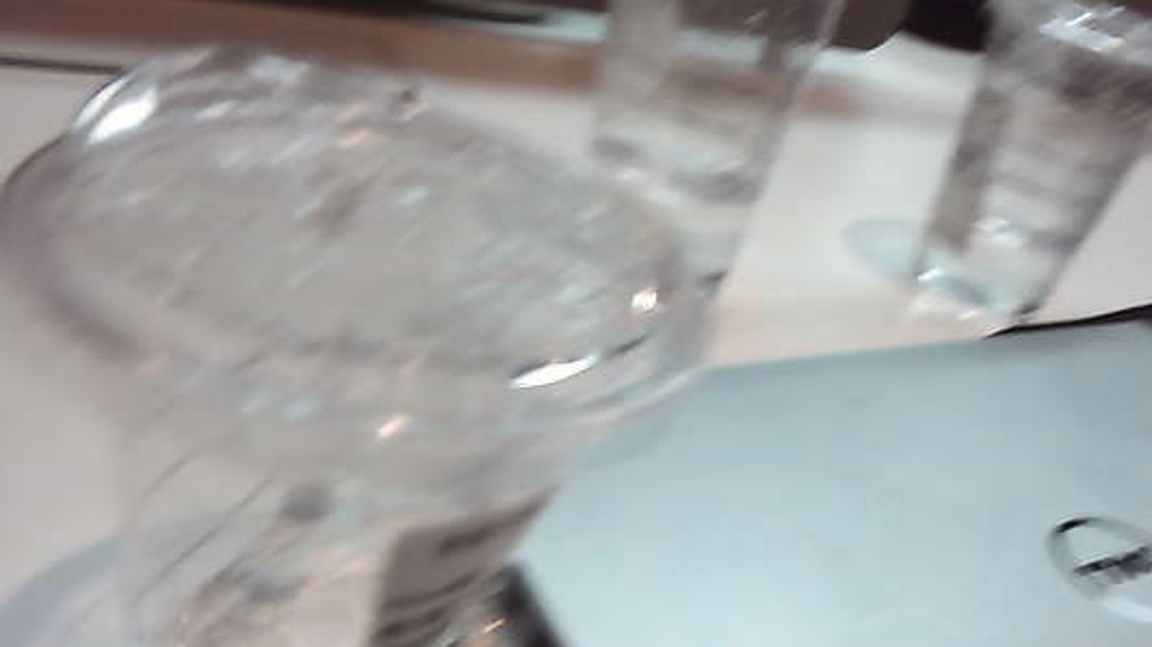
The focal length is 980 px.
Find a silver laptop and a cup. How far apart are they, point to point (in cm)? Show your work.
Silver laptop: pixel (847, 539), depth ≈ 25.3 cm
Cup: pixel (717, 24), depth ≈ 32.1 cm
Offset in the image plane ≈ 16.6 cm
Depth offset = 32.1 − 25.3 = 6.8 cm
Total distance = √(offset in the image plane² + depth offset²) = √(16.6² + 6.8²) = 17.9 cm
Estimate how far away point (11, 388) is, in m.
0.254
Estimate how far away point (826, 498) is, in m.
0.265
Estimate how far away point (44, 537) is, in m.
0.218
